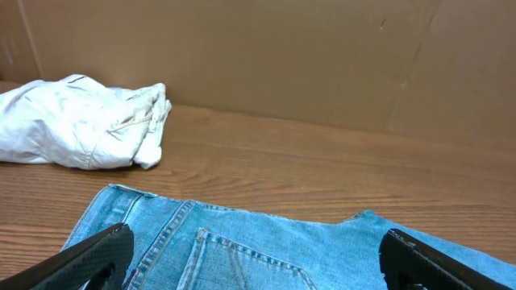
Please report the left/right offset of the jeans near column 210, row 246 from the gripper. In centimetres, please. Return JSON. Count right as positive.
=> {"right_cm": -5}
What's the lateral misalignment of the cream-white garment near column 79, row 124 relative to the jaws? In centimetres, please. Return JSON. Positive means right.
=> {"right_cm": -25}
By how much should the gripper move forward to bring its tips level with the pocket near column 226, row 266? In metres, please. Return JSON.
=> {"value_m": 0.11}
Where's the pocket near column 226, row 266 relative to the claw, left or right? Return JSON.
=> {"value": "left"}
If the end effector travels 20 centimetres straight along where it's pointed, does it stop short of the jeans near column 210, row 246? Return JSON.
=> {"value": false}
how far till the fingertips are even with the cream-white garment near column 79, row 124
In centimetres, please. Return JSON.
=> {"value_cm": 27}
